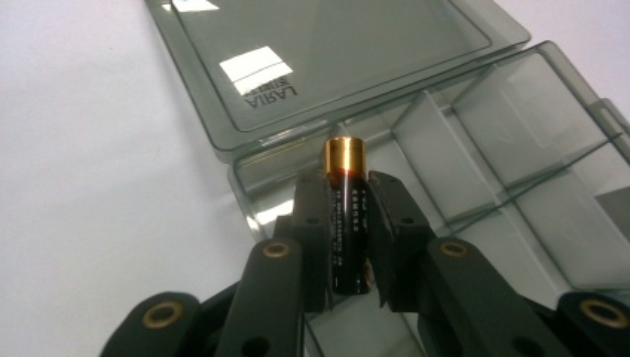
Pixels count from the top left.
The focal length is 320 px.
Question: Depth comparison between pixel column 140, row 42 and pixel column 382, row 186: which is farther?
Answer: pixel column 140, row 42

Question: please estimate depth for pixel column 176, row 69
Give it in centimetres.
Answer: about 17.7 cm

Question: How far away from the viewer does the glossy black cylindrical battery sit (centimetres)? Answer unknown if you can't see it.
Answer: about 9.4 cm

